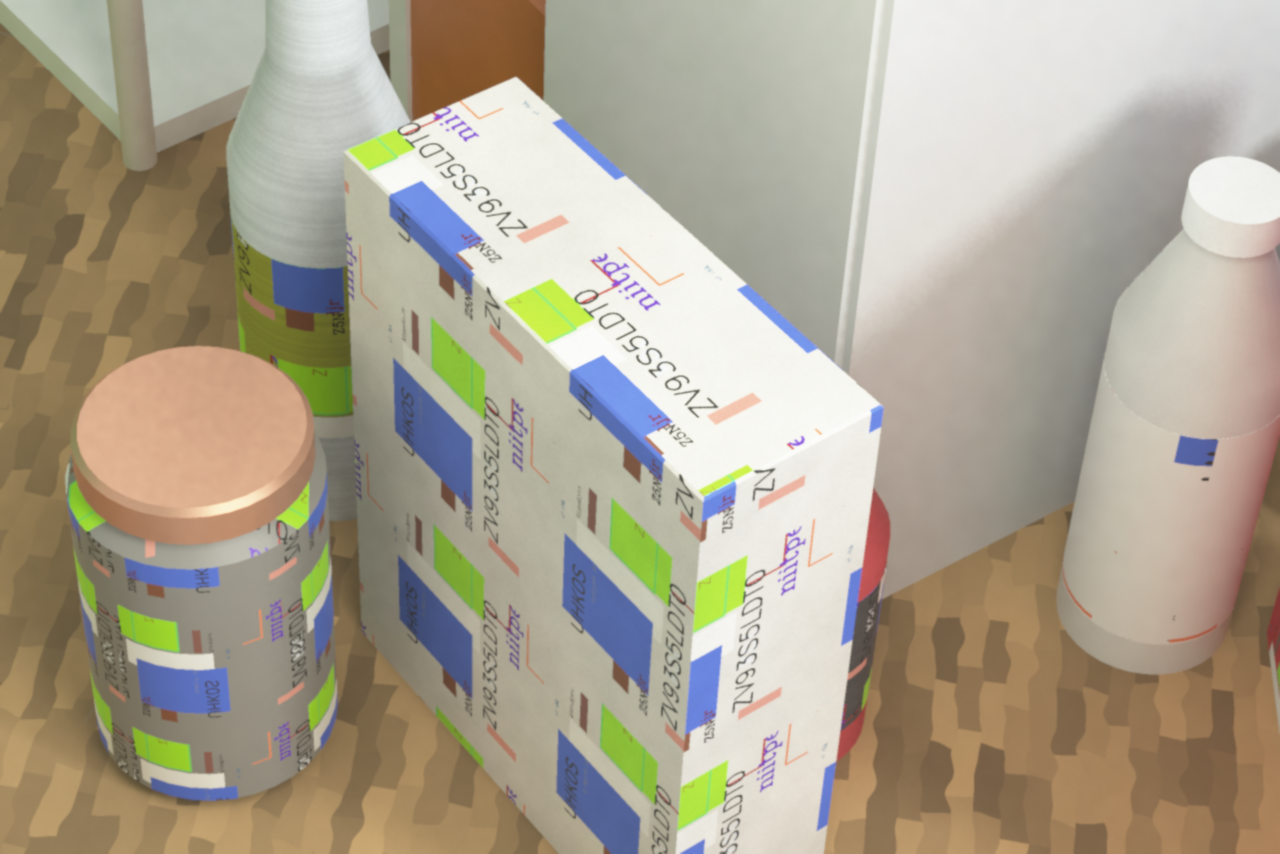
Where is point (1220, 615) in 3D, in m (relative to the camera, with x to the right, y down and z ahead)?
(0.188, 0.061, 0.990)

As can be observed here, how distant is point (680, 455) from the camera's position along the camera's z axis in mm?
774

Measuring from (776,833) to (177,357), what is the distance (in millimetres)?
224

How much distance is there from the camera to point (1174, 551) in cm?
95.7

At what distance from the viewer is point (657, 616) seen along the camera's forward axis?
812 millimetres

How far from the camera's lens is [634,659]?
835 millimetres

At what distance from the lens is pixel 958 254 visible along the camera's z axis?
3.009 ft

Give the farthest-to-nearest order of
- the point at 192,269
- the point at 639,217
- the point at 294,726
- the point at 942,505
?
1. the point at 192,269
2. the point at 942,505
3. the point at 294,726
4. the point at 639,217

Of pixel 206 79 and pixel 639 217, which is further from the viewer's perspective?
pixel 206 79

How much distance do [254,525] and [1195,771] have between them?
315 mm

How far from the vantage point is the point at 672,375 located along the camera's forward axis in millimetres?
794

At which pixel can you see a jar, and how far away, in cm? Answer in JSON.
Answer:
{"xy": [204, 571], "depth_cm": 86.7}

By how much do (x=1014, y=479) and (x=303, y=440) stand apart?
26.5cm

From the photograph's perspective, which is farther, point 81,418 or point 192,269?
point 192,269

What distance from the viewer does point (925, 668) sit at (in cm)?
99.7

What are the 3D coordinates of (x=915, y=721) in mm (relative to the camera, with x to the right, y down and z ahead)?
(88, 94, 981)

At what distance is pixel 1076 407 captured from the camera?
1014 mm

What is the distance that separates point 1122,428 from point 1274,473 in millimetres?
151
